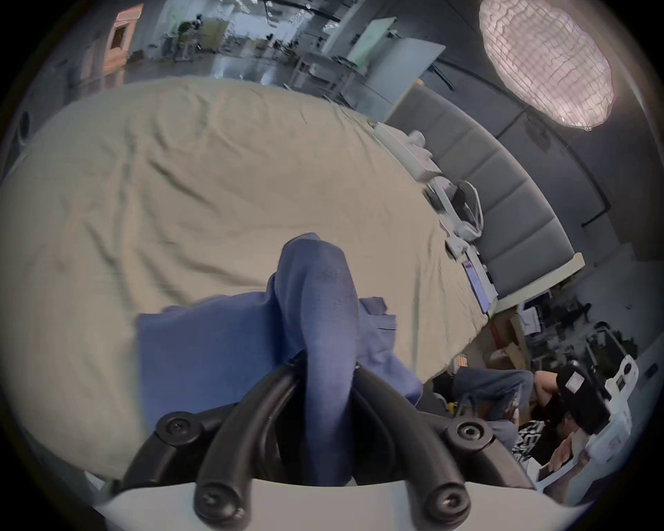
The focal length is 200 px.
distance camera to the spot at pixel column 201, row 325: 0.137 m.
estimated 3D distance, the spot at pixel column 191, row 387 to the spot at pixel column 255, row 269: 0.130 m.
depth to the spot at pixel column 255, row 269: 0.194 m.
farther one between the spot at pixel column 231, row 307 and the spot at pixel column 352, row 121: The spot at pixel column 352, row 121.
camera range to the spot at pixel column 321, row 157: 0.380 m.
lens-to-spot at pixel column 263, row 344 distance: 0.146 m.
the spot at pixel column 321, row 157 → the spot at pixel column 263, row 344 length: 0.380 m.
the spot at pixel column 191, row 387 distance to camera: 0.111 m.
